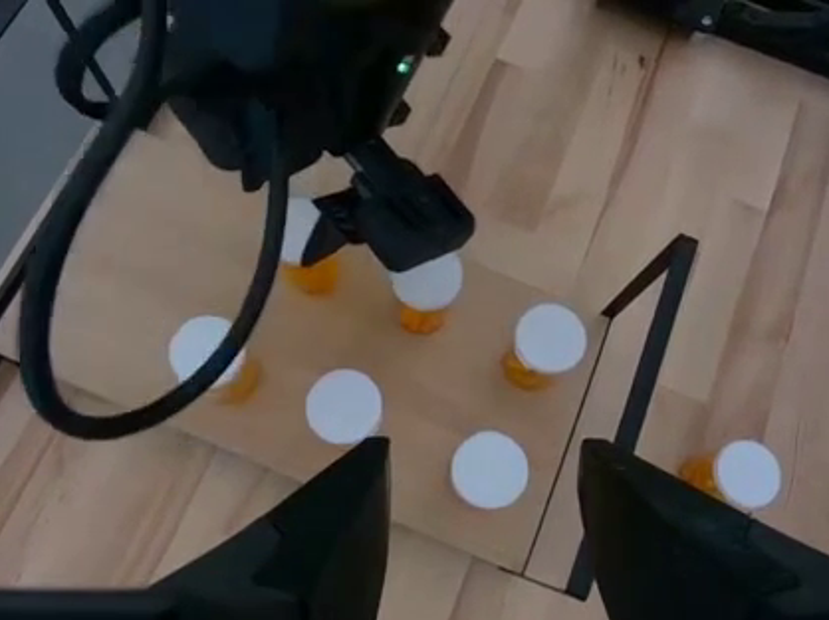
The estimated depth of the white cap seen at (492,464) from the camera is three hundred eighty millimetres.
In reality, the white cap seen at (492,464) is forty-five millimetres wide.
